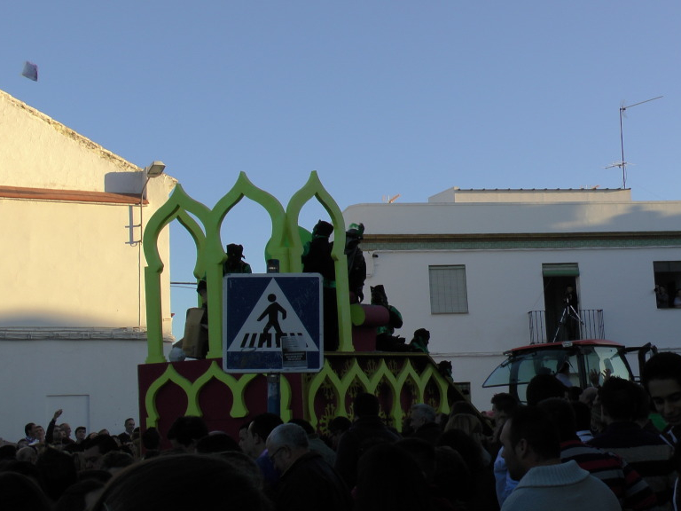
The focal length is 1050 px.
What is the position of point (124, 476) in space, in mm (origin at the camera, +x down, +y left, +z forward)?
(367, 358, 1746)

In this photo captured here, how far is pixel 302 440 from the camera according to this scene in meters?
5.79

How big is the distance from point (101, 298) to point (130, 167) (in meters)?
3.34

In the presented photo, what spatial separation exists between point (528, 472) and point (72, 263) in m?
21.1

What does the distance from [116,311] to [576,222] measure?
12845mm

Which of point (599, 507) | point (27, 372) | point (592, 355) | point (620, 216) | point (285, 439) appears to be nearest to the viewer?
point (599, 507)

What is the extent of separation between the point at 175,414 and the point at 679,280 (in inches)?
871

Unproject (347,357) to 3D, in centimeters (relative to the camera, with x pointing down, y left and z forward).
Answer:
(101, -7, 1042)

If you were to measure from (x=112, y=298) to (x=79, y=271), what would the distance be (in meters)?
0.98

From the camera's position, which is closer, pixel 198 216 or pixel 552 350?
pixel 198 216

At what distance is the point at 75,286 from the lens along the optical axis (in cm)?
2413

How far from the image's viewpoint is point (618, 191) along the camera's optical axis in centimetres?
3320

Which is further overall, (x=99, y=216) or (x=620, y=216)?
(x=620, y=216)

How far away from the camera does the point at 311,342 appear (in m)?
6.82

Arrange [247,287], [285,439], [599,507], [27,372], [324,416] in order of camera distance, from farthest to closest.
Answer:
[27,372]
[324,416]
[247,287]
[285,439]
[599,507]

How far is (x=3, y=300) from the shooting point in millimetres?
23319

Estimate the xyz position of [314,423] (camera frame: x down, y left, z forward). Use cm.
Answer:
(156, 24, 976)

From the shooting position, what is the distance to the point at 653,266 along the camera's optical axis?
95.8 feet

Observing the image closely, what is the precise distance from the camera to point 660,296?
2918cm

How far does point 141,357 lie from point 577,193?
15.2 meters

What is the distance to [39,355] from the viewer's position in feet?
76.5

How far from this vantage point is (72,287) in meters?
24.1

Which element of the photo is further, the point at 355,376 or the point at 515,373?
the point at 515,373
